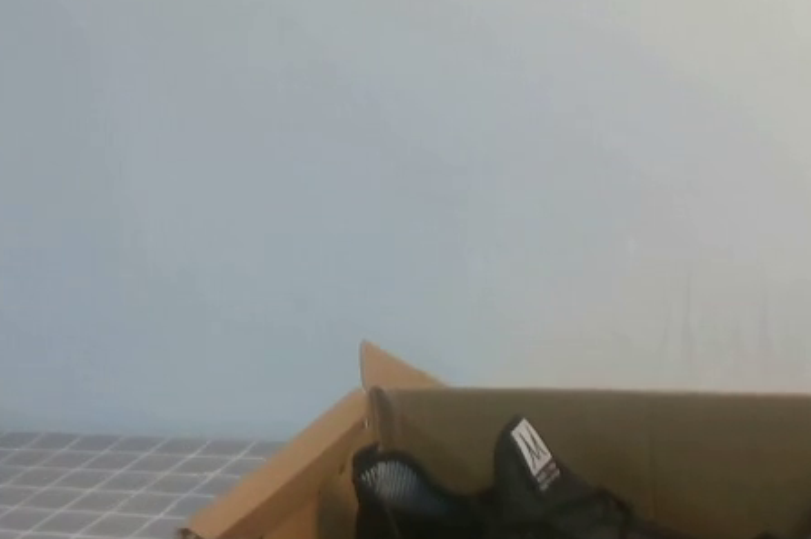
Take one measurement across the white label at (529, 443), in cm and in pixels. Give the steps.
Actual span ≈ 2.8 cm
Endpoints: (519, 423), (542, 467)
Span in the image = √((542 − 519)² + (467 − 423)²) = 50 px
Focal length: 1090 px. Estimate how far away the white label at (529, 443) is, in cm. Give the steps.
Distance from the camera = focal length × actual span / span in the image = 1090 × 2.8 / 50 = 61.0 cm
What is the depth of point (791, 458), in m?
0.62
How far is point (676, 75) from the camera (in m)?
0.75
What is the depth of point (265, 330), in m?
0.95
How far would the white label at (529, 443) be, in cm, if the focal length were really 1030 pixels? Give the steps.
Distance from the camera = focal length × actual span / span in the image = 1030 × 2.8 / 50 = 57.7 cm
